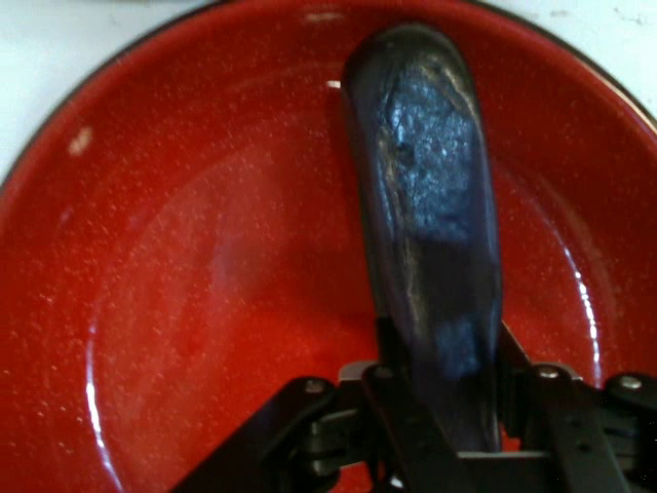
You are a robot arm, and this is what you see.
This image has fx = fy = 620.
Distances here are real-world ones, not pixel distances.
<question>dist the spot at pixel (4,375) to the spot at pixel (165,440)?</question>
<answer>around 6 centimeters</answer>
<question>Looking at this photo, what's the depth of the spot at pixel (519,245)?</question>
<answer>around 22 centimeters</answer>
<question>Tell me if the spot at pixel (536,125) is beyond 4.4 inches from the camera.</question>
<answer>yes</answer>
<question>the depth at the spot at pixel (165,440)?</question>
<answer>around 22 centimeters</answer>
